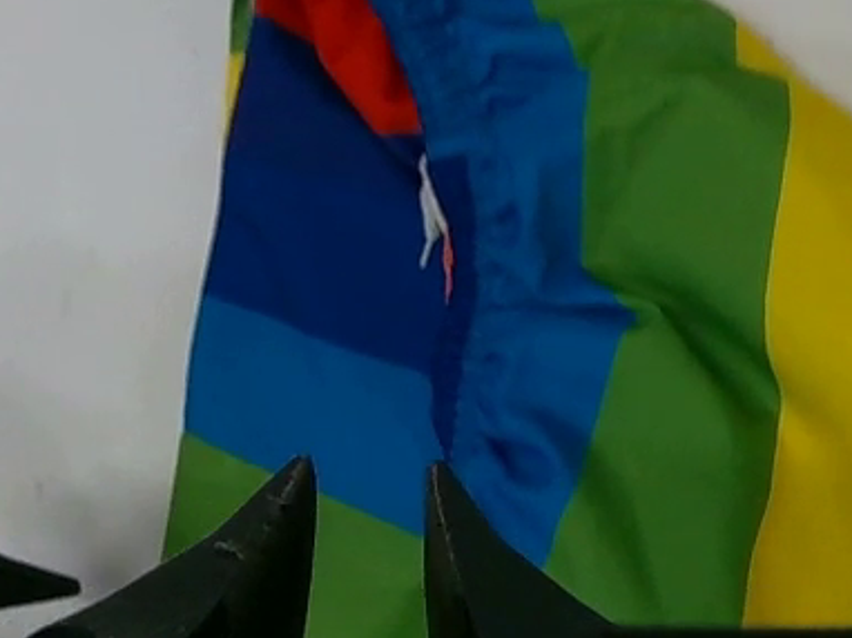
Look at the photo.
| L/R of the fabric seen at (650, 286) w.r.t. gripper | Right. |
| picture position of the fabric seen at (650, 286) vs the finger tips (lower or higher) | Higher. |
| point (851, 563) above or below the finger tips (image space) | Below. |
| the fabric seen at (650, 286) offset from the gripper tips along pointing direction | 0.13 m. |
